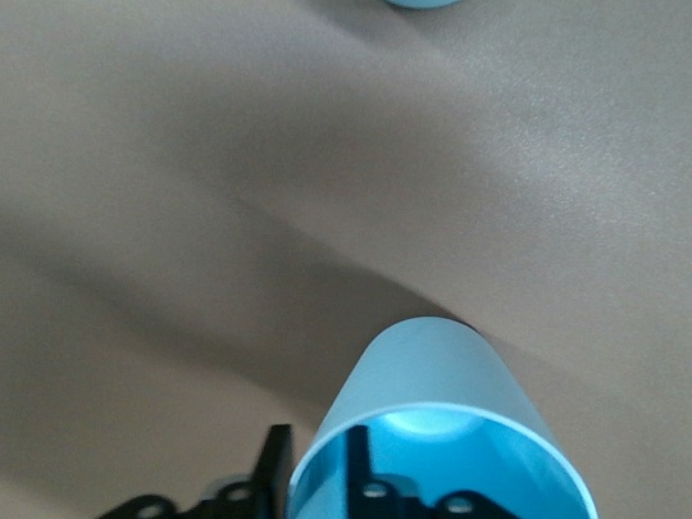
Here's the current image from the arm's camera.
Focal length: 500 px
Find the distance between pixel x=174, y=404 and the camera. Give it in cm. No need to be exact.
Approx. 22 centimetres

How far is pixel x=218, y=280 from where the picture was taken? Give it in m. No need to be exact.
Approx. 0.20 metres

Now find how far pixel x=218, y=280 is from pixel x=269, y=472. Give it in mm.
Approx. 94 millimetres

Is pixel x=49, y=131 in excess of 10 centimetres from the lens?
Yep

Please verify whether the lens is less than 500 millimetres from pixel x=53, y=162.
Yep

